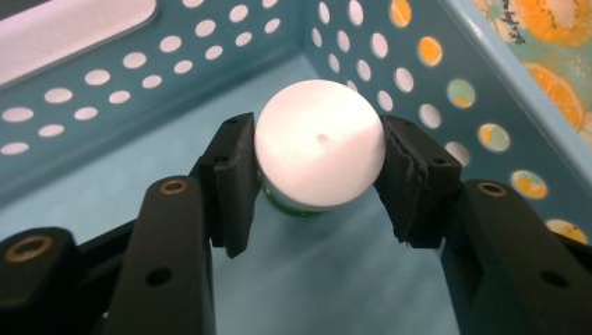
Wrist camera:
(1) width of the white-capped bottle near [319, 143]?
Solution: 3.7 centimeters
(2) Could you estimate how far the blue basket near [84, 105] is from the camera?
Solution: 12.1 centimeters
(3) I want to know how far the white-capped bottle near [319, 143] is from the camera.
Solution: 8.3 centimeters
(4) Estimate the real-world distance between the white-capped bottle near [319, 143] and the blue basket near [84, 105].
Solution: 10.1 centimeters
